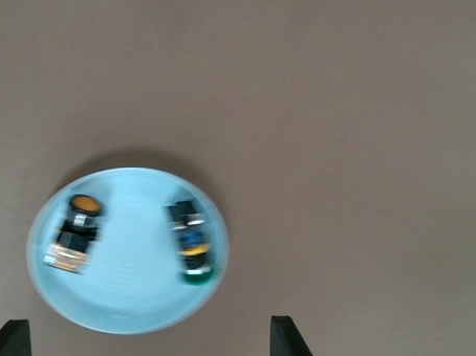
Along the approach direction, how far is the light blue plate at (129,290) past the fingertips? I need it in cm. No need to be exact. -> 25
In which lateral direction, left or right, does the light blue plate sit relative to the gripper? -> left
